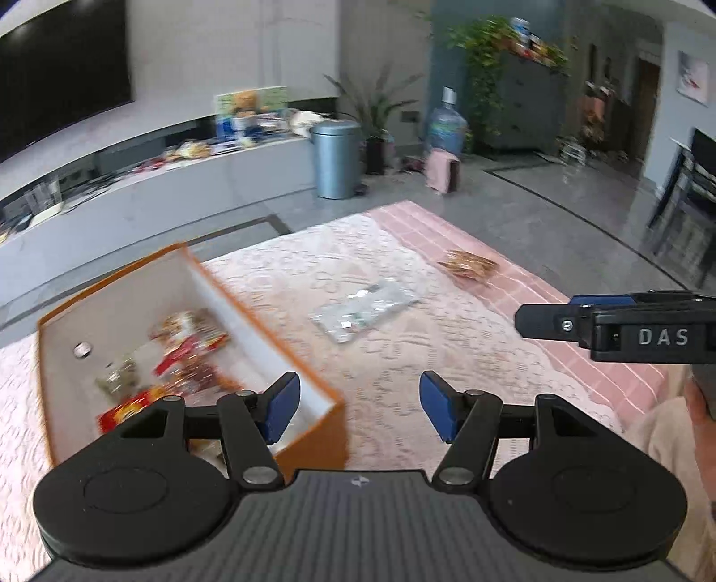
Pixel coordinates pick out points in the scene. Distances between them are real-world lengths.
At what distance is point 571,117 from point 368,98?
3405 mm

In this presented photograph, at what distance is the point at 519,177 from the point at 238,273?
7.816 feet

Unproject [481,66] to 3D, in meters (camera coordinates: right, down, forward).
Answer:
(0.983, -1.868, 2.062)

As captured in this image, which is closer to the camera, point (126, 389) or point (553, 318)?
point (553, 318)

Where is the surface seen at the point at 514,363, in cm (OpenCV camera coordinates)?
(19.4, 7.9, 37.9)

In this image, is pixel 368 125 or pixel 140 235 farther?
pixel 368 125

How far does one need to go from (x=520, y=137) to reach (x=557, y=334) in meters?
3.205

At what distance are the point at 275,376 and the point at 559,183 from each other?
2783mm

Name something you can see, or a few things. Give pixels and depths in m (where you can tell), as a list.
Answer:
- orange box (251, 309)
- brown snack bag (468, 264): 0.504 m
- clear white packet (365, 307)

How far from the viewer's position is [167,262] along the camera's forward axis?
1.178 feet

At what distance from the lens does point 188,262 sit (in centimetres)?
36.6

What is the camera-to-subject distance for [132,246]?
55.49 inches

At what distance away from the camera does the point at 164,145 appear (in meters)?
1.510

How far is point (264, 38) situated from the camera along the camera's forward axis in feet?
4.520

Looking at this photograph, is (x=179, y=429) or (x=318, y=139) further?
(x=318, y=139)

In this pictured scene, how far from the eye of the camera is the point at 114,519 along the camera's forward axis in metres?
0.039

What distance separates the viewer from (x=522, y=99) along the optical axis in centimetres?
230.1

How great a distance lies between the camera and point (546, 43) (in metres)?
2.285
